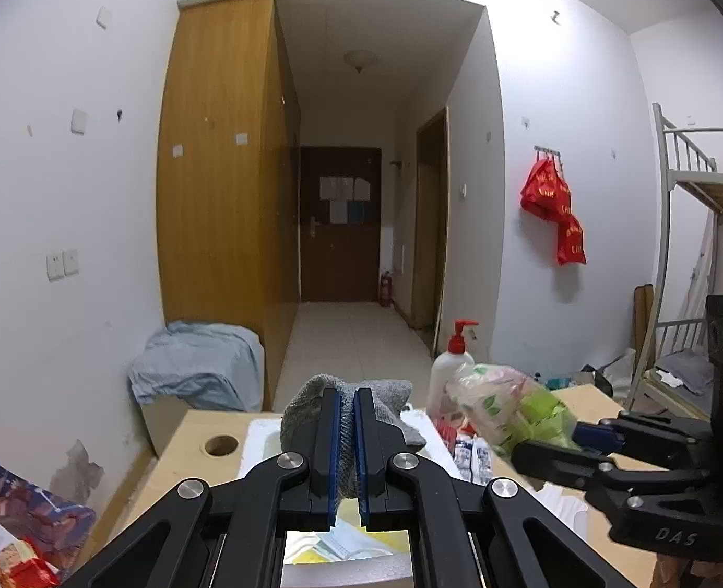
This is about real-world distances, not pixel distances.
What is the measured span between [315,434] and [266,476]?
0.025m

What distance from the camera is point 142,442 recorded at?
1.171 m

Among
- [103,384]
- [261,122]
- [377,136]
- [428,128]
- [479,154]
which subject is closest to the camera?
[103,384]

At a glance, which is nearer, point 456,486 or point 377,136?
point 456,486

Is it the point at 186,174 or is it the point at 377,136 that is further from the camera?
the point at 377,136

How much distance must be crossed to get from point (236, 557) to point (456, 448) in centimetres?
47.2

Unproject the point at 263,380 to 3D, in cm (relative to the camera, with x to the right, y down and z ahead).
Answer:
(-51.8, 45.8, 160.5)

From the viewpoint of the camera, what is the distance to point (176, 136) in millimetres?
1360

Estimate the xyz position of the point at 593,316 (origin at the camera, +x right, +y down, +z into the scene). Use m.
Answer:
(1.588, 0.125, 1.780)

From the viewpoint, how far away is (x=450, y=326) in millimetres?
2323

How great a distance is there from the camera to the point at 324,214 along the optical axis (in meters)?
4.025

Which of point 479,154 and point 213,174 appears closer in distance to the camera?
point 213,174

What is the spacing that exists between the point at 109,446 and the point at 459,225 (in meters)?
2.380

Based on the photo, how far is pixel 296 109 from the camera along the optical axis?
3173mm

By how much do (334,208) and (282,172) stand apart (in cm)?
168.7

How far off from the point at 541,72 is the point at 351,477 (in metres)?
2.225

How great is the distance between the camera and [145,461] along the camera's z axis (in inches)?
45.35

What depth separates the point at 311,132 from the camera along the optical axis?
3.765 m

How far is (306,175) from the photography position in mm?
3887

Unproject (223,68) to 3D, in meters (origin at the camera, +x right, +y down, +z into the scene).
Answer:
(-0.719, -1.240, 1.304)

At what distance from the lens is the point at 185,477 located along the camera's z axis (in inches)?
14.44

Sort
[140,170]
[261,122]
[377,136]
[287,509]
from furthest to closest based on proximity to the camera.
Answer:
[377,136], [261,122], [140,170], [287,509]

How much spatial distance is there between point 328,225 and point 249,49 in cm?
280.7
